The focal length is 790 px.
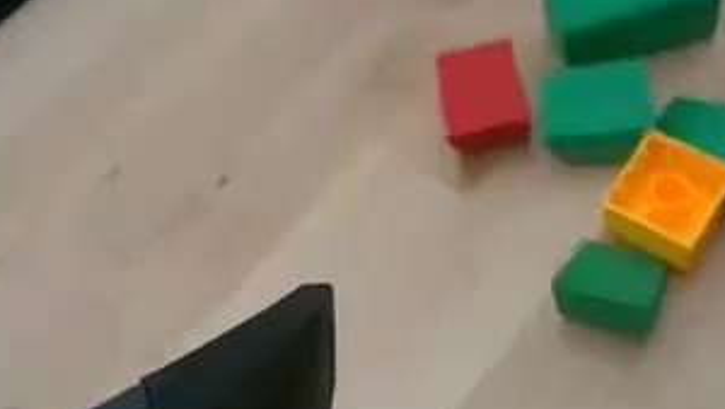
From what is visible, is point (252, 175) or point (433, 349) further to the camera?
point (252, 175)

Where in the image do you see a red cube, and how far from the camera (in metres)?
[479, 95], 0.279 metres

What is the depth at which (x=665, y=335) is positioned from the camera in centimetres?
24.0

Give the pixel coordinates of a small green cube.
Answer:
(615, 286)

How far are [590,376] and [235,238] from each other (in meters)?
0.14

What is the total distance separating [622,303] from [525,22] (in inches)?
5.31

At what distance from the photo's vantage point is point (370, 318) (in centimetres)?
27.4

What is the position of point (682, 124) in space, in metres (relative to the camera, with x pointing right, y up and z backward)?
(0.112, 0.028, -0.260)

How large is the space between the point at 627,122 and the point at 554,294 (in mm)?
64

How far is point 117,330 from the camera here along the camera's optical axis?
0.988 feet

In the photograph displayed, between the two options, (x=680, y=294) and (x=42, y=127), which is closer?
(x=680, y=294)

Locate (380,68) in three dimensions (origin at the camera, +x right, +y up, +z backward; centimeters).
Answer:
(0.8, 5.6, -32.5)

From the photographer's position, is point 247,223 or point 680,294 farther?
point 247,223

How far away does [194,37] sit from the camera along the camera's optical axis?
0.36 metres

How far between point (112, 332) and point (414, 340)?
113mm

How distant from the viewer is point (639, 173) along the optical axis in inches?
9.73

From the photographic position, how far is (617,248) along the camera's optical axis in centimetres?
24.5

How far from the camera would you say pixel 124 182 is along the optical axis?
334 millimetres

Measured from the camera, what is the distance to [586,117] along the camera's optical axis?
262 mm
